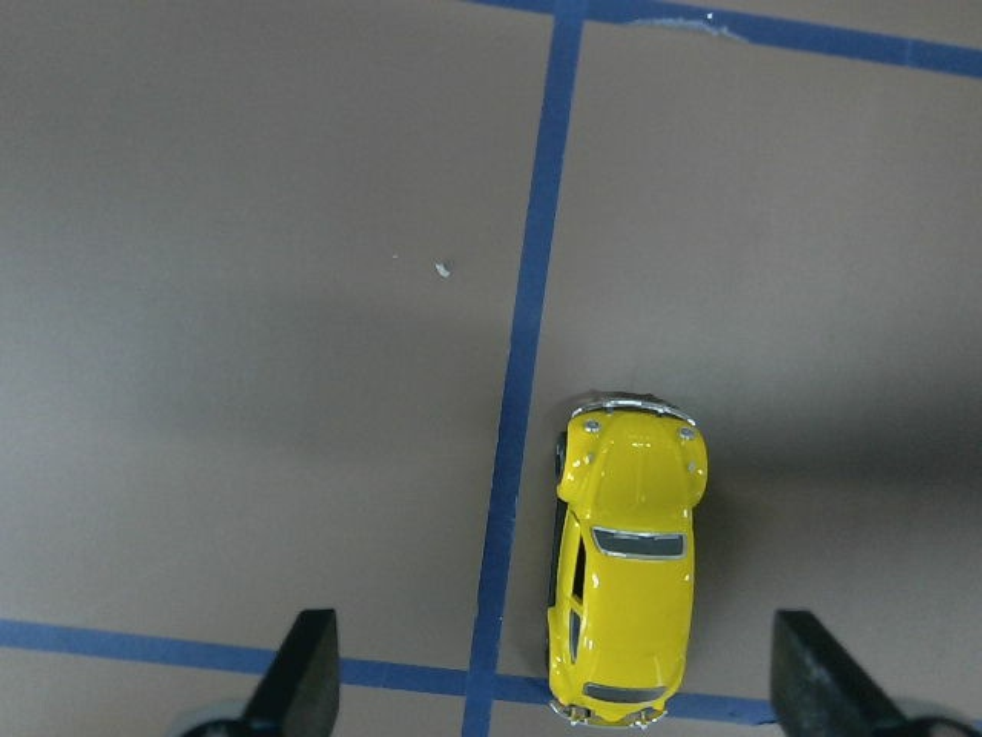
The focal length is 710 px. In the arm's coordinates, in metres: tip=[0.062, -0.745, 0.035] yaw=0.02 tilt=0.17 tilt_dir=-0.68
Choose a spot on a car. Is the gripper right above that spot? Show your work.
Car: pixel (632, 467)
Spot straight below the gripper: (505, 502)
Gap right in the image ≈ 0.035 m
Gap up in the image ≈ 0.019 m
Image right, in the arm's axes = (cos(yaw), sin(yaw)) = (cos(0.02), sin(0.02)) = (1.000, 0.020)
Image up, in the arm's axes = (-sin(yaw), cos(yaw)) = (-0.020, 1.000)
Move = gap right * image right + gap up * image up = 0.035 * (1.000, 0.020) + 0.019 * (-0.020, 1.000) = (0.035, 0.020) m
New position = tip + move = (0.062, -0.745) + (0.035, 0.020) = (0.097, -0.725) m
Distance to move = sqrt(0.035^2 + 0.020^2) = 0.040 m
Lined up (within 0.02 m)? 0.040 >= 0.02, so no
